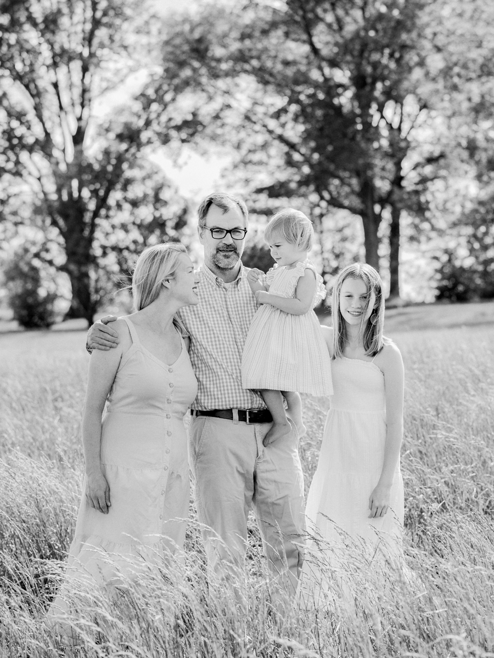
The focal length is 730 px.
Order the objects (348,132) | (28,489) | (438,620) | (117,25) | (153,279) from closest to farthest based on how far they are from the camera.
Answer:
1. (438,620)
2. (153,279)
3. (28,489)
4. (348,132)
5. (117,25)

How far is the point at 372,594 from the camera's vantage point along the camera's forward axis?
8.94 ft

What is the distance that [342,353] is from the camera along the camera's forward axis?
3848 millimetres

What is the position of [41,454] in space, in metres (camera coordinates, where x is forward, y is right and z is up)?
(5.96, -1.67, -1.02)

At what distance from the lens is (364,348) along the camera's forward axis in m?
3.78

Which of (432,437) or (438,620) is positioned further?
(432,437)

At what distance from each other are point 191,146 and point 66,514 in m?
24.9

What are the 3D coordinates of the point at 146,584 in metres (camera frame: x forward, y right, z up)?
(2.85, -0.39, -0.99)

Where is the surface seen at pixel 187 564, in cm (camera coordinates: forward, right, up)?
(327, -26, -105)

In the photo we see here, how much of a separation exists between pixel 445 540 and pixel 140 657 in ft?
5.60

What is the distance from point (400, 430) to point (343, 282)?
0.80 metres

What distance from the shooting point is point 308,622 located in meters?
2.79

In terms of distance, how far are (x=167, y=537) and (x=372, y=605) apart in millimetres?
828

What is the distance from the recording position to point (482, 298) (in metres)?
27.7

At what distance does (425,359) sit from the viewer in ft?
27.5

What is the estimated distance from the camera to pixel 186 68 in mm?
25484

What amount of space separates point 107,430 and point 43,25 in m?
28.0

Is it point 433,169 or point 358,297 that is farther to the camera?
point 433,169

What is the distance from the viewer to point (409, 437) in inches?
207

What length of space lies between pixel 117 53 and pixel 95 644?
29673 millimetres

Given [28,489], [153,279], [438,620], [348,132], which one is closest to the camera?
[438,620]

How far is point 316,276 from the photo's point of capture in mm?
3902
